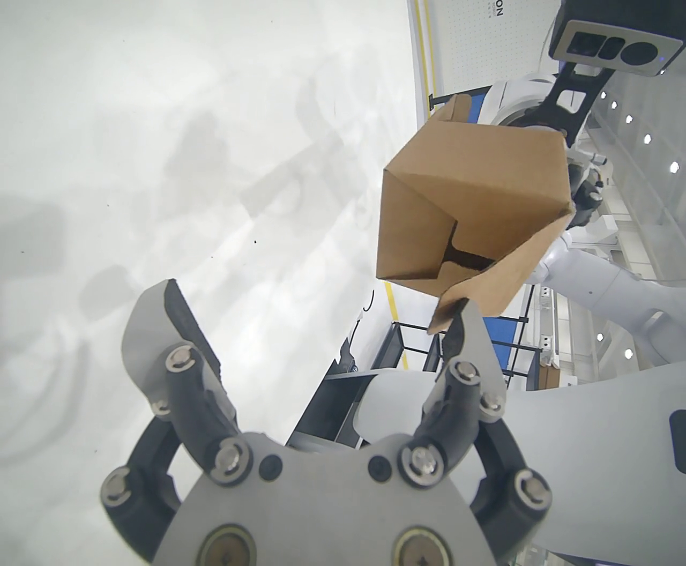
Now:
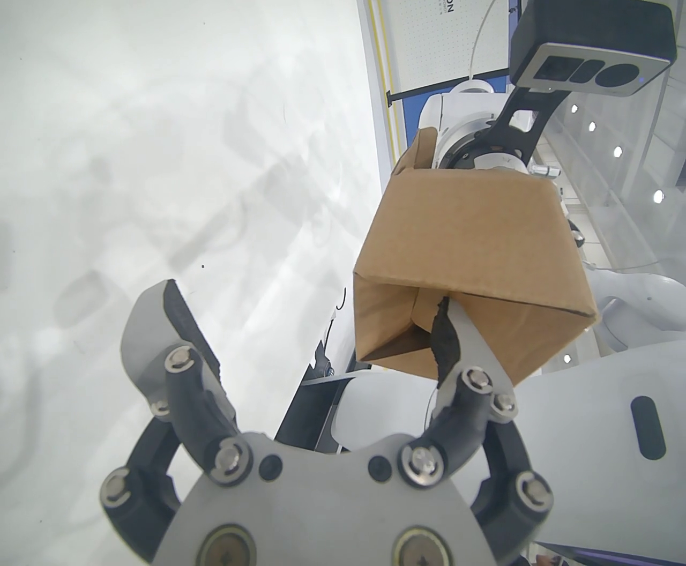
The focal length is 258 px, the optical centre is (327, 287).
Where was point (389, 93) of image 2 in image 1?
[431, 96]
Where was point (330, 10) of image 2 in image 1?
[383, 10]
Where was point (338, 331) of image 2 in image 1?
[363, 332]
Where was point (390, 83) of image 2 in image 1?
[434, 87]
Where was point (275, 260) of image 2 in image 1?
[316, 244]
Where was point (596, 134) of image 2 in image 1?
[652, 147]
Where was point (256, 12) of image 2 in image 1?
[318, 9]
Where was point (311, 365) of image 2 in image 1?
[335, 361]
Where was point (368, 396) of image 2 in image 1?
[393, 393]
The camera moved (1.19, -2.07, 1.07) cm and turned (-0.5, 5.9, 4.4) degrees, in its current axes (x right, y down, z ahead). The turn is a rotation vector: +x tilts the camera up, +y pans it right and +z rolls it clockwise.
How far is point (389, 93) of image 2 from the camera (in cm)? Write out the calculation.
In image 1: (431, 96)
Lens distortion: too large to triangulate
Estimated depth ≈ 253.1 cm
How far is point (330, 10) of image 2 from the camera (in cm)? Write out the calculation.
In image 1: (383, 10)
Lens distortion: too large to triangulate
Estimated depth ≈ 35.6 cm
